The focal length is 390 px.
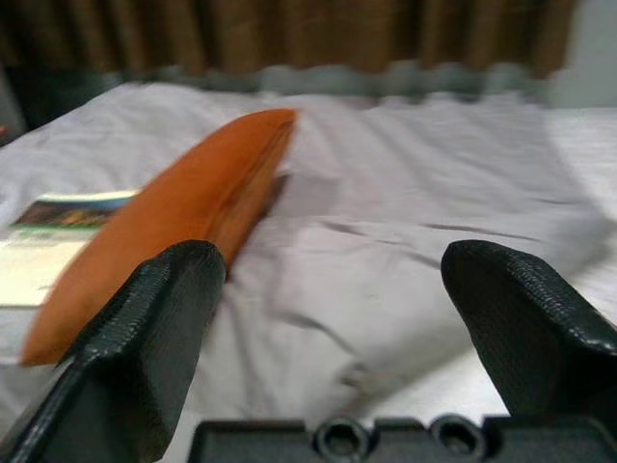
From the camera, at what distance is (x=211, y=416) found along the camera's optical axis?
343 millimetres

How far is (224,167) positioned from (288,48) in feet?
2.342

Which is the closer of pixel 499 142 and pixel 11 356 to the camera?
pixel 11 356

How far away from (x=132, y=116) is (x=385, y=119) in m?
0.666

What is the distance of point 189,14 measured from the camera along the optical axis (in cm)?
100.6

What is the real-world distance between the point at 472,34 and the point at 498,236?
24.88 inches

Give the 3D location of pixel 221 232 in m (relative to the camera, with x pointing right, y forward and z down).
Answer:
(-0.089, 0.395, 0.005)

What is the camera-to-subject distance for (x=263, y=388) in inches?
13.59

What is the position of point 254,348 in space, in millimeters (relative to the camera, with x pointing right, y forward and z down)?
(-52, 372, 115)

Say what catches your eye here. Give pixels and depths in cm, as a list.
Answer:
- pillow (182, 207): 38.7 cm

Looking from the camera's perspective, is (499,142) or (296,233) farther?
(499,142)

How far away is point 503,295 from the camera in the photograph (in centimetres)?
7.6

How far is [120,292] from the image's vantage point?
0.071 meters

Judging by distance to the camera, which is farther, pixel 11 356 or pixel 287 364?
pixel 11 356

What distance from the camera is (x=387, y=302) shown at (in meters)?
0.397

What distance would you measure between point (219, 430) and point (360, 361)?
1.024ft

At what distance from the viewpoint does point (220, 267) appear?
0.104 m

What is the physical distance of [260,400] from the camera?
340 millimetres
